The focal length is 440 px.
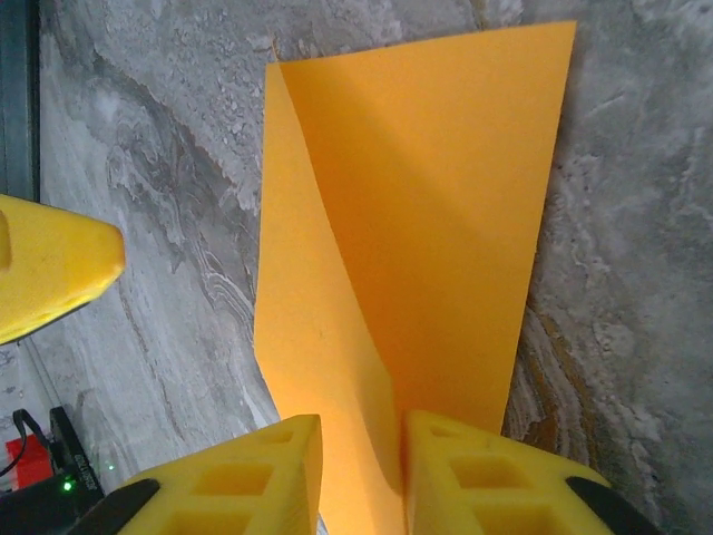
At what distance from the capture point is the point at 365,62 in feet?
0.354

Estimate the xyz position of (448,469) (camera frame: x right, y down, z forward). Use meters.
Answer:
(0.014, 0.031, 0.066)

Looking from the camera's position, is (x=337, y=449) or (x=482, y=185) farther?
(x=337, y=449)

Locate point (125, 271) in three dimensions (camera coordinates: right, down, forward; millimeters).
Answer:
(-137, 2, 255)

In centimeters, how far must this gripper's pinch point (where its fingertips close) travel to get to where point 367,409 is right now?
2.9

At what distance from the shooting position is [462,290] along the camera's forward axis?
9.6 cm

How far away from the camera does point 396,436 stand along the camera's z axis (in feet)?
0.377

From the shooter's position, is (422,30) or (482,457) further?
(422,30)

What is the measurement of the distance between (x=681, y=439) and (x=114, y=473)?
1.237 ft

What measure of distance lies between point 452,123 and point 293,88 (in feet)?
0.190

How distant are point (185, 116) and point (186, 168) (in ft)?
0.070

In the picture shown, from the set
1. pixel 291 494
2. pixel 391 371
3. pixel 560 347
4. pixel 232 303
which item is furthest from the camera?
pixel 232 303

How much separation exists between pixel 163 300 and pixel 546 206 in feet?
0.639

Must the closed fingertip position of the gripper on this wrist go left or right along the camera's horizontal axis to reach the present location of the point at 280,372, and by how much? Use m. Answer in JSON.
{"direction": "left", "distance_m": 0.029}

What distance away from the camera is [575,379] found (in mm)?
84

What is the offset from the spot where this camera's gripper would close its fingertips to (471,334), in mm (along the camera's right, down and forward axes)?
(24, -21, 3)

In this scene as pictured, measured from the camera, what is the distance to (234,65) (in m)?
0.151

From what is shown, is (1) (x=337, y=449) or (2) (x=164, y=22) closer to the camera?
(1) (x=337, y=449)

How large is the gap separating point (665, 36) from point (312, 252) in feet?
0.311

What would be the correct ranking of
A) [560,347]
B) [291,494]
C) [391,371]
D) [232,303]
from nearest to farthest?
[291,494] → [560,347] → [391,371] → [232,303]

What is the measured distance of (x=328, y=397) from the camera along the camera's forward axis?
0.135 meters

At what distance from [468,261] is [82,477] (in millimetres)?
434

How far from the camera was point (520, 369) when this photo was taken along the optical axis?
0.092m

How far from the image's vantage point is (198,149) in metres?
0.175

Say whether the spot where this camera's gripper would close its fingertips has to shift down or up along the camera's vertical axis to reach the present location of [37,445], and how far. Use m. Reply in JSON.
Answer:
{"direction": "down", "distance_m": 0.158}

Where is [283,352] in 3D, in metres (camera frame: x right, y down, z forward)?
(-0.026, 0.029, 0.150)

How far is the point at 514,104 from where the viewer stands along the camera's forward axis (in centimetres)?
8.4
